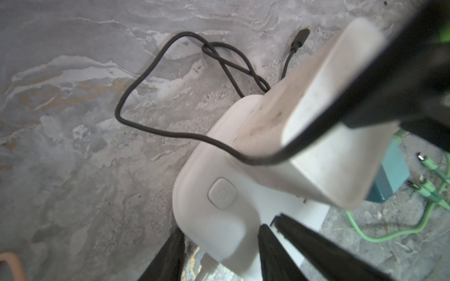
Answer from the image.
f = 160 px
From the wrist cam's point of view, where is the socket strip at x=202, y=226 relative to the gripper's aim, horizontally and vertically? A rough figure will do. 10 mm left and 10 mm up.
